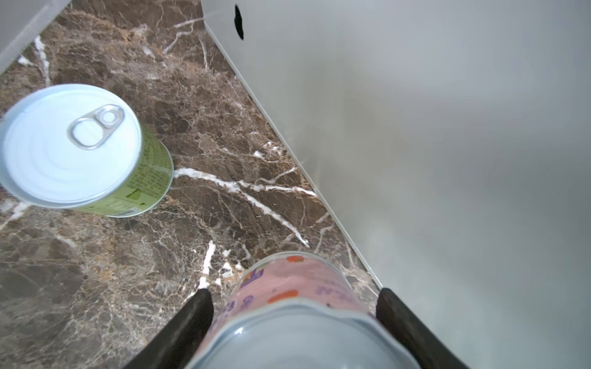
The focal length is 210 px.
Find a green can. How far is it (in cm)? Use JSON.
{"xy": [83, 158], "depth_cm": 12.8}
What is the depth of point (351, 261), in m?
0.210
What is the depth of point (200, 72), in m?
0.221
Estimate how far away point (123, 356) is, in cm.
15.8
